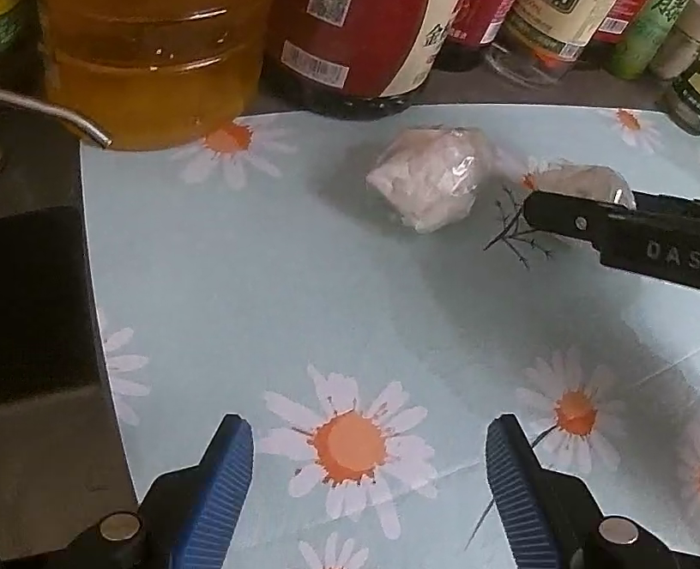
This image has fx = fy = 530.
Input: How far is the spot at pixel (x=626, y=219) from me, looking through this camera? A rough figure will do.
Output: 17 cm
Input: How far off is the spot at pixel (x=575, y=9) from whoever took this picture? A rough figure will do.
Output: 27 cm
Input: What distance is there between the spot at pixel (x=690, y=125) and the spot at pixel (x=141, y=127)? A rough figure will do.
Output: 43 cm
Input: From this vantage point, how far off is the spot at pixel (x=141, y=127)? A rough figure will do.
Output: 22 cm
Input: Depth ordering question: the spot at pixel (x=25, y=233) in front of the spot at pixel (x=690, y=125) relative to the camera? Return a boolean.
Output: true
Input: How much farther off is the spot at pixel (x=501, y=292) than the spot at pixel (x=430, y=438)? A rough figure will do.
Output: 4 cm
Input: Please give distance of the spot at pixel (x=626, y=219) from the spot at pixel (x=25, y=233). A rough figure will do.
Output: 25 cm
